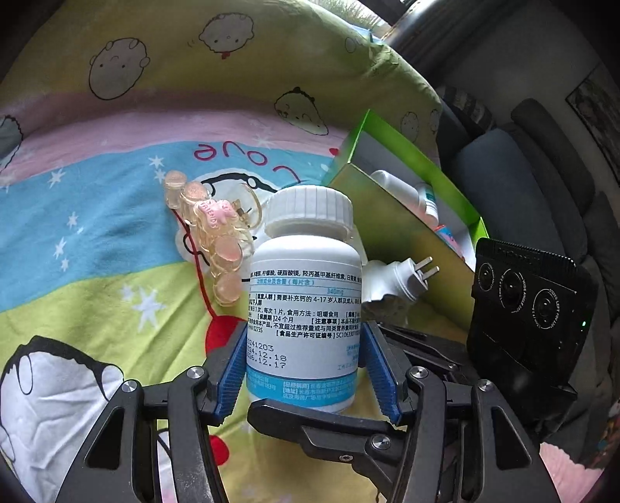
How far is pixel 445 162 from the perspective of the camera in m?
0.719

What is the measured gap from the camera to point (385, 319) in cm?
18.6

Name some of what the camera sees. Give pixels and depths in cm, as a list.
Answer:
- white bottle (304, 305): 8.9 cm
- green box (402, 217): 18.4 cm

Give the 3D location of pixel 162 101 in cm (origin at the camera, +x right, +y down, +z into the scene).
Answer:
(-16.6, -18.7, 18.8)

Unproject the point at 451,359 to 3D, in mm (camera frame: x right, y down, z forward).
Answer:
(87, 57, 117)

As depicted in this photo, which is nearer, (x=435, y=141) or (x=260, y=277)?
(x=260, y=277)

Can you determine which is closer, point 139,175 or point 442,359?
point 442,359

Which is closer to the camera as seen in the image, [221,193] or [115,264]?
[115,264]

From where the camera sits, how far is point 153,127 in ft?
0.562

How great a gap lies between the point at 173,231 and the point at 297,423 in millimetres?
139

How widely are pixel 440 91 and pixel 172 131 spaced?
107.9cm

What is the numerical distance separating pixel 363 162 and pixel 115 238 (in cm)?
32.9

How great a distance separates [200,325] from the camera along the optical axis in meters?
0.130

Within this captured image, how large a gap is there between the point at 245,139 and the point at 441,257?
233 mm

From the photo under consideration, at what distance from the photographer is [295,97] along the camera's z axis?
0.311 metres

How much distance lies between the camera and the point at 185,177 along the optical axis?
0.450ft

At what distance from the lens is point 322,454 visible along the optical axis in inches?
2.49

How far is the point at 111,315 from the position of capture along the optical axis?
10.0 cm
